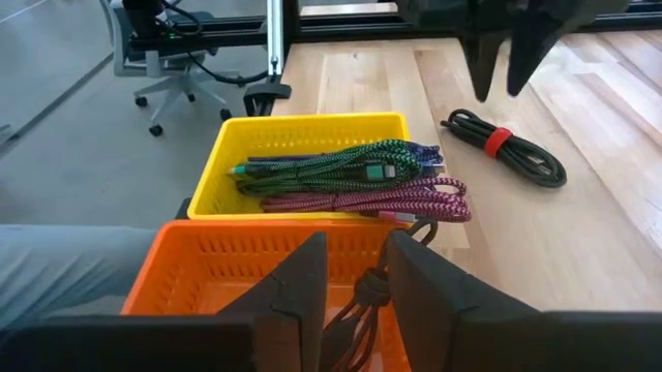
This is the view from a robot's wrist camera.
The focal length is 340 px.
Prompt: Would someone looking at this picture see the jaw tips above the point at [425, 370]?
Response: yes

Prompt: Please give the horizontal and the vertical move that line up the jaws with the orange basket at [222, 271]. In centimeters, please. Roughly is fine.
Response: left 8cm; down 8cm

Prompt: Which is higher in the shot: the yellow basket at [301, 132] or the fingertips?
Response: the yellow basket at [301, 132]

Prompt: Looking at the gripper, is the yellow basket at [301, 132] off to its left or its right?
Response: left

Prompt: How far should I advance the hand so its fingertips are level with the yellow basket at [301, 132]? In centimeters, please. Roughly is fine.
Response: 19cm

